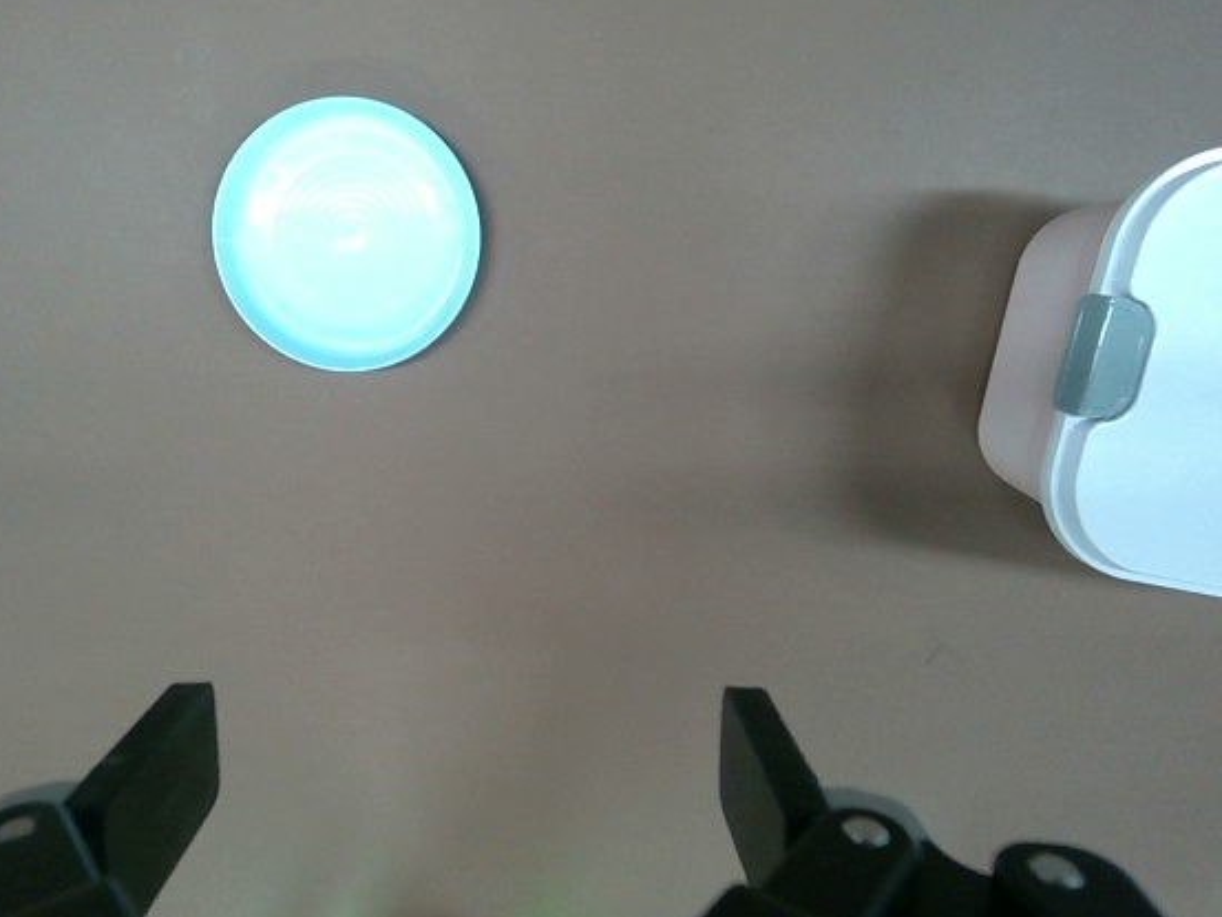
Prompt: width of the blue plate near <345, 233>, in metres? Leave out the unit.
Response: 0.186

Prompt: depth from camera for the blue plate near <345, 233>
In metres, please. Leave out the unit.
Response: 0.592

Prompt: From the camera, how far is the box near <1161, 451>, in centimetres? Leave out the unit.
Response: 45.9

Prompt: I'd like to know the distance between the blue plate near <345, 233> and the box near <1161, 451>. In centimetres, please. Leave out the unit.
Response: 50.7

